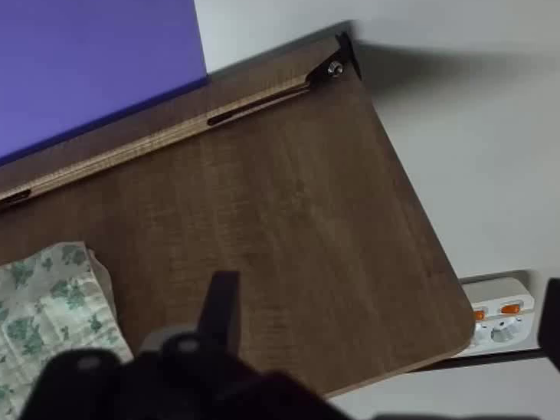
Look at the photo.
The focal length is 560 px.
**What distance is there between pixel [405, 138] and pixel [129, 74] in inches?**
10.0 inches.

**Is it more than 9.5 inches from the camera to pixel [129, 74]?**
Yes.

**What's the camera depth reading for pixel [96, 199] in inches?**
17.6 inches.

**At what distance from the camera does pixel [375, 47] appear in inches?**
18.9 inches.

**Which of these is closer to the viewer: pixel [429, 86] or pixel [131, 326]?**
Pixel [131, 326].

